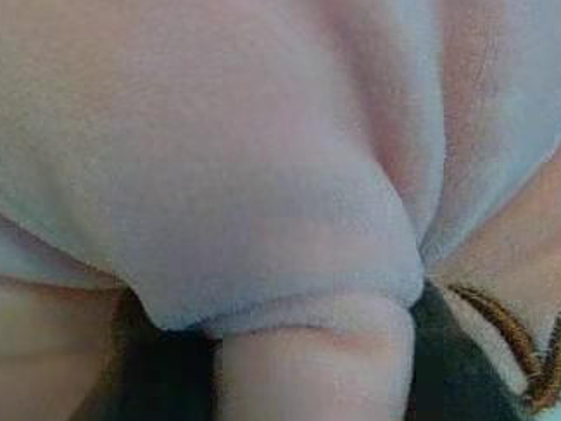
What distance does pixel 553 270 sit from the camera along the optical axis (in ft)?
0.340

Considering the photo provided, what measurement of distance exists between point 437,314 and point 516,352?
33mm

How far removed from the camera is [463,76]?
0.082 meters

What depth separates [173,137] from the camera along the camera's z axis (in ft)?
0.202

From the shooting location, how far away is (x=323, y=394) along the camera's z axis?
63 millimetres

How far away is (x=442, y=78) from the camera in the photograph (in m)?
0.080

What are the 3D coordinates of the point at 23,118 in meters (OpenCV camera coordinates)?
(-0.023, -0.008, 0.061)

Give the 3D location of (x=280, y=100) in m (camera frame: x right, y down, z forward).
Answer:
(0.000, -0.010, 0.064)

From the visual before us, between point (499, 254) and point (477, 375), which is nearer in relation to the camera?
point (477, 375)

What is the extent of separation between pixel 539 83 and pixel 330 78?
36mm

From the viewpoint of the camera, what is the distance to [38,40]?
0.195 feet

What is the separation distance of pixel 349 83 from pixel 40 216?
0.033 meters

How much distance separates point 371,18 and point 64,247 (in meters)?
0.039

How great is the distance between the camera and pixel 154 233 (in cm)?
6.4

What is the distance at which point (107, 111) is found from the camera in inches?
2.39

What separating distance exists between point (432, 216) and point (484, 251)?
0.018 m

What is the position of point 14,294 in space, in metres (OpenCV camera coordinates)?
(-0.035, 0.011, 0.089)

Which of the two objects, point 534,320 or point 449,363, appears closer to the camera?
point 449,363

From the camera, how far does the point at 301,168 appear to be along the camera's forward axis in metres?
0.064

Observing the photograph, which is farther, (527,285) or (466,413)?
(527,285)
